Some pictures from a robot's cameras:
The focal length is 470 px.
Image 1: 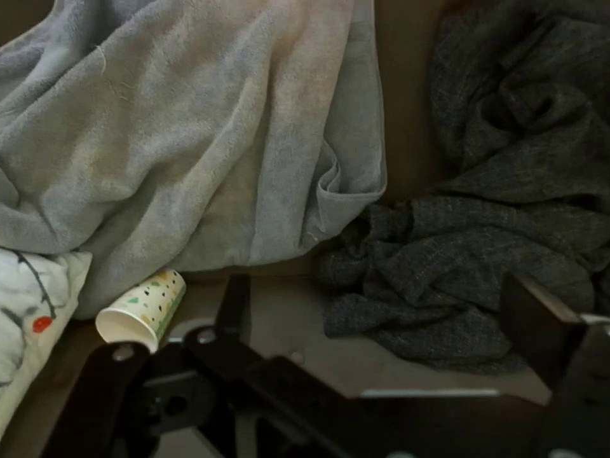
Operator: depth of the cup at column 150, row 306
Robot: 595 millimeters
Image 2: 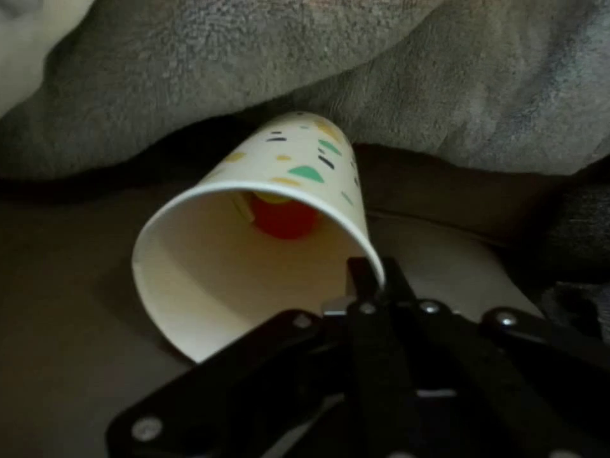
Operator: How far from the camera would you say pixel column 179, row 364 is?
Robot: 179 millimeters
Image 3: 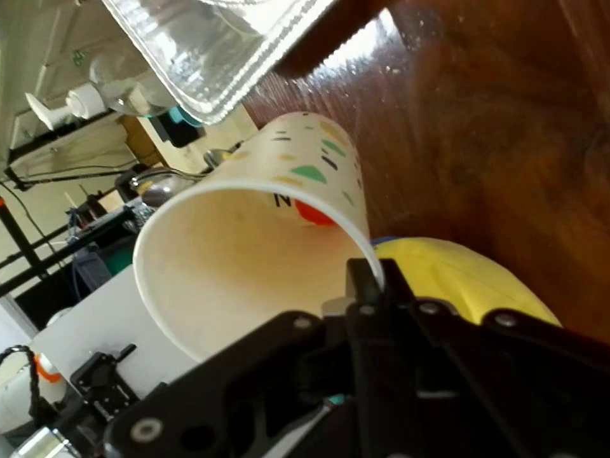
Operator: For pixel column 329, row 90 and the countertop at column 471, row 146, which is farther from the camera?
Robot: pixel column 329, row 90
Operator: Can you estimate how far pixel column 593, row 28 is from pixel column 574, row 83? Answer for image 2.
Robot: 27 millimeters
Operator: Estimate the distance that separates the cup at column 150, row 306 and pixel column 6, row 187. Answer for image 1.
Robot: 215 millimeters
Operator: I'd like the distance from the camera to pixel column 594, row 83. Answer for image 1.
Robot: 618 millimeters
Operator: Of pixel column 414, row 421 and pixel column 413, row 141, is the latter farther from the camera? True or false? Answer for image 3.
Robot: true
